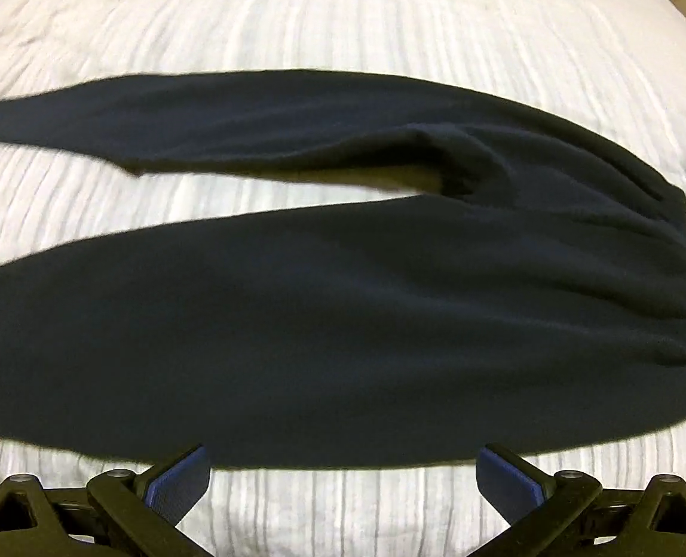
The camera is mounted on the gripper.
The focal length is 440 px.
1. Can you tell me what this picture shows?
A dark garment that looks like a pair of pants lies spread out on a pale striped cloth surface, with a gripper's two fingers at the bottom of the view.
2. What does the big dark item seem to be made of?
Soft fabric
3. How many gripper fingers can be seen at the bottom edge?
There are two gripper fingers.
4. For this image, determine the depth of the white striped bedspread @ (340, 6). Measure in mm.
The camera depth at the white striped bedspread @ (340, 6) is 497 millimeters.
